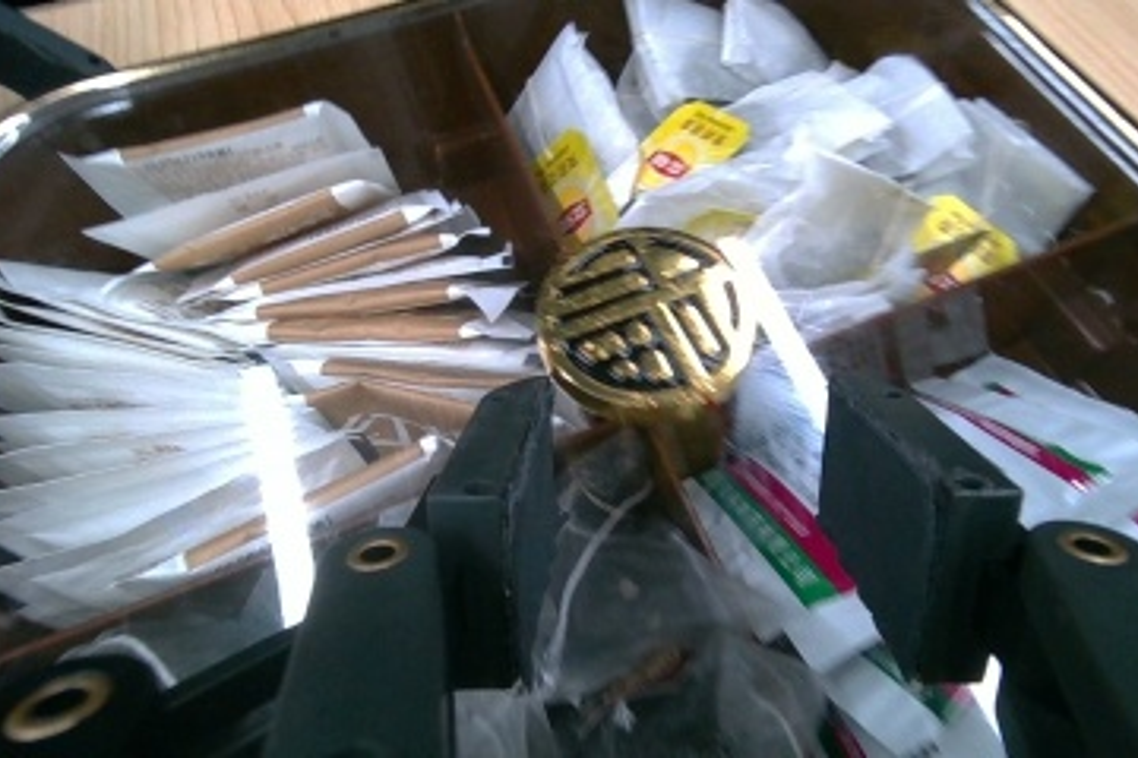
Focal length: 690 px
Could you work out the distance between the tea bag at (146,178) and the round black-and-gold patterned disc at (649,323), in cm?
13.5 cm

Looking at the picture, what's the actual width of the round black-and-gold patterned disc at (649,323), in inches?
1.4 in

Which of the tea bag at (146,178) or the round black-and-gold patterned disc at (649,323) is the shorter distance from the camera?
the round black-and-gold patterned disc

